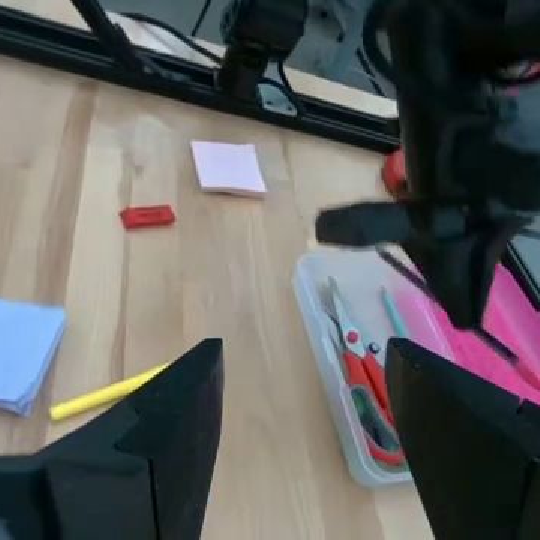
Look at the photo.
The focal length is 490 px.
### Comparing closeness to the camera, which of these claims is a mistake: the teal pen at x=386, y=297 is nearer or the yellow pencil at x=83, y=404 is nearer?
the teal pen is nearer

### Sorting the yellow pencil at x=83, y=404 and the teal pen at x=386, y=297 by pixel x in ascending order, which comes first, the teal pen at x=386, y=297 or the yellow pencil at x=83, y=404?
the yellow pencil

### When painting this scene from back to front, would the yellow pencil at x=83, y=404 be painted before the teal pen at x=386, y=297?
no

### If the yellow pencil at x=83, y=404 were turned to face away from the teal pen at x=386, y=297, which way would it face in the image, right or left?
left

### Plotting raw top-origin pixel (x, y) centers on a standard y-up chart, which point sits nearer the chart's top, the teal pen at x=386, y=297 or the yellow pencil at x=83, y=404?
the yellow pencil

